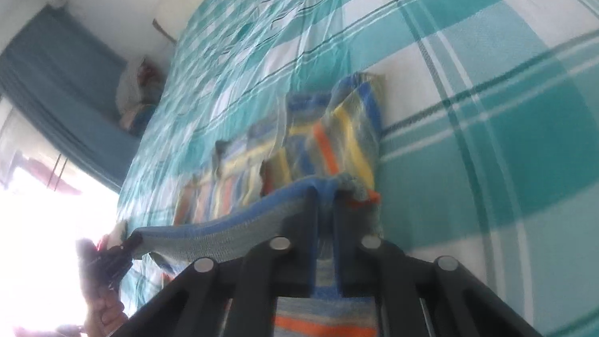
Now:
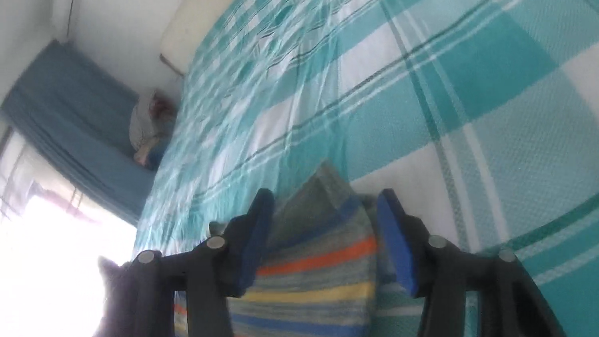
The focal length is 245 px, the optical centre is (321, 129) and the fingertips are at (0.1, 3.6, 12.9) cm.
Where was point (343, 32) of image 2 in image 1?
out of view
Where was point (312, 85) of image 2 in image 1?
[319, 25]
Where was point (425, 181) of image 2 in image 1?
[412, 62]
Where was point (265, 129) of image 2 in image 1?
[274, 60]
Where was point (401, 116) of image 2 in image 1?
[393, 31]
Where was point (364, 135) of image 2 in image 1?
[365, 46]
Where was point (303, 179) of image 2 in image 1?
[313, 83]
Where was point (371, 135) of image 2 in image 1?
[371, 44]
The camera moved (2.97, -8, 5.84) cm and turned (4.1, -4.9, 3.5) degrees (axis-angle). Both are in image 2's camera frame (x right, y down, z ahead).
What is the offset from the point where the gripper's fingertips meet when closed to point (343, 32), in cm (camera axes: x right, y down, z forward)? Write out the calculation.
In image 1: out of view, so can't triangulate
Depth by eye ≈ 32.4 cm
Right of the camera ≈ 3.2 cm
Down from the camera ≈ -13.7 cm
Offset = (right, down, depth) - fingertips = (3.2, -13.7, 32.4) - (0.1, 3.6, 12.9) = (3.1, -17.3, 19.5) cm
If I closed now, would that point be between the fingertips? no
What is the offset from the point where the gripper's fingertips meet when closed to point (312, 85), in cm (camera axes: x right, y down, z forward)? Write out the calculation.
In image 1: (319, 25)
Lens distortion: too large to triangulate
Depth by eye ≈ 30.6 cm
Right of the camera = (x - centre x) · depth / focal length = (312 - 321) · 30.6 / 245 = -1.1 cm
Down from the camera = (y - centre y) · depth / focal length = (85 - 129) · 30.6 / 245 = -5.5 cm
Offset = (right, down, depth) - fingertips = (-1.1, -5.5, 30.6) - (0.1, 3.6, 12.9) = (-1.2, -9.1, 17.7) cm
If I closed now, would that point be between the fingertips? no
